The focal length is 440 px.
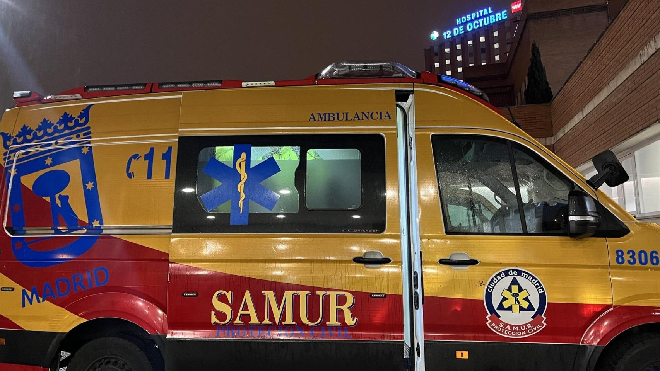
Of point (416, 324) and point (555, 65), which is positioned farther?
point (555, 65)

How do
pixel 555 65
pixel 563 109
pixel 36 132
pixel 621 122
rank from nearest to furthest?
pixel 36 132 → pixel 621 122 → pixel 563 109 → pixel 555 65

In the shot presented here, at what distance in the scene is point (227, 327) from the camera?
3457 millimetres

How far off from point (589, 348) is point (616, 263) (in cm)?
66

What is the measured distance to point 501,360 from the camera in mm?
3297

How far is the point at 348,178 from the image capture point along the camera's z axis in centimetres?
363

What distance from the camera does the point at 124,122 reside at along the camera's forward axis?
3.89 meters

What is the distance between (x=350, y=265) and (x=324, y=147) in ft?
3.24

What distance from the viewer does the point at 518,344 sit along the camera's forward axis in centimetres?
329

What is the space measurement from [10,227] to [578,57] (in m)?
23.0

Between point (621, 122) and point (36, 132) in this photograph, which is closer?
point (36, 132)

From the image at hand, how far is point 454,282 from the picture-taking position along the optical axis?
3.37 meters

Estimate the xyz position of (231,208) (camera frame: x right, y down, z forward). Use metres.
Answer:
(-0.80, 0.19, 3.60)

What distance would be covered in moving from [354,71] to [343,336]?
2251 millimetres

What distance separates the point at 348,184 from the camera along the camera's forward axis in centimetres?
361

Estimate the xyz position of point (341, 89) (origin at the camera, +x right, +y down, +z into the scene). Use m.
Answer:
(0.10, -0.83, 3.82)

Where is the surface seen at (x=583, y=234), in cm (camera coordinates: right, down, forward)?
(188, 37, 329)

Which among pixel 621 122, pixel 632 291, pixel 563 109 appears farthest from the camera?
pixel 563 109

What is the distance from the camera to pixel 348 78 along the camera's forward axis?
12.9 feet

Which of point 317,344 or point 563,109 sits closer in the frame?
point 317,344

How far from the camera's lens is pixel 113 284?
3.56 meters

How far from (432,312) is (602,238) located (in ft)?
4.59

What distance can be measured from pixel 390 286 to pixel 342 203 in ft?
2.45
